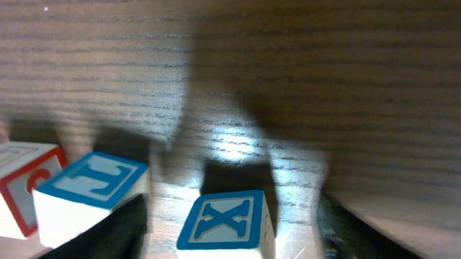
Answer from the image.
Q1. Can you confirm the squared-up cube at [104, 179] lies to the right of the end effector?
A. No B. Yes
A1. A. No

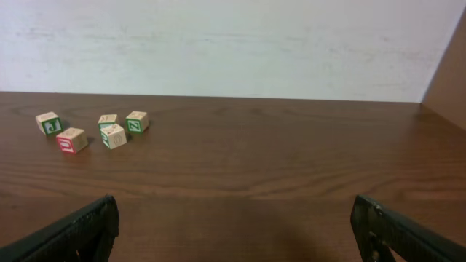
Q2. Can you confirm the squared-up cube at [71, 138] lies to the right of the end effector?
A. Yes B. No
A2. B. No

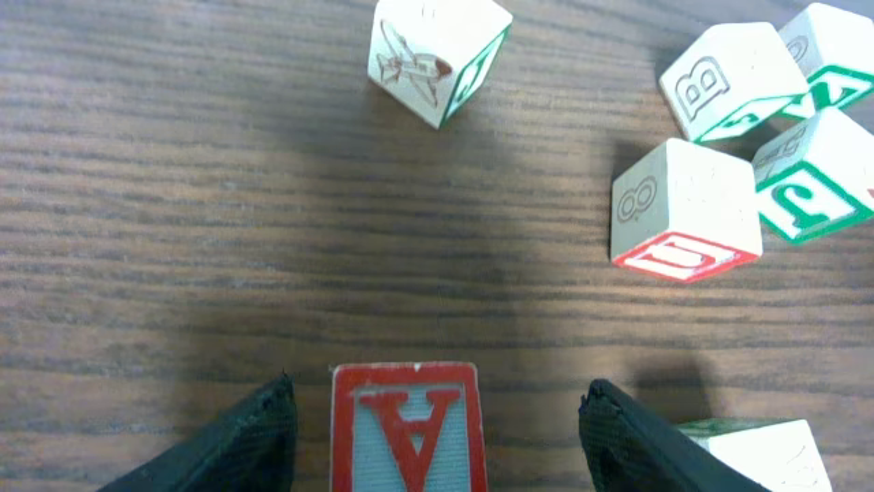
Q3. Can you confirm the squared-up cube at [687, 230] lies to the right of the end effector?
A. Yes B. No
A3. A. Yes

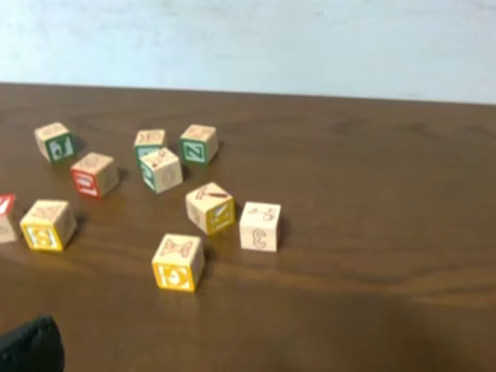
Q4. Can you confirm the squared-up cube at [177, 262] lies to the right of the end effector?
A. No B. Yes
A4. A. No

